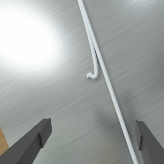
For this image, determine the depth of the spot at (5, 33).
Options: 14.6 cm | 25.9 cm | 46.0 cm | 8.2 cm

25.9 cm

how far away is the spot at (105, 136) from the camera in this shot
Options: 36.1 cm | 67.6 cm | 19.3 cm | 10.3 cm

19.3 cm

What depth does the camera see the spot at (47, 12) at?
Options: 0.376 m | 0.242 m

0.242 m

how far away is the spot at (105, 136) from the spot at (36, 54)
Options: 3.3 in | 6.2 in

6.2 in

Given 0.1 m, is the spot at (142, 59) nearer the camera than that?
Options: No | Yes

No

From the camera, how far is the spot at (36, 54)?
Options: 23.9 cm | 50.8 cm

23.9 cm

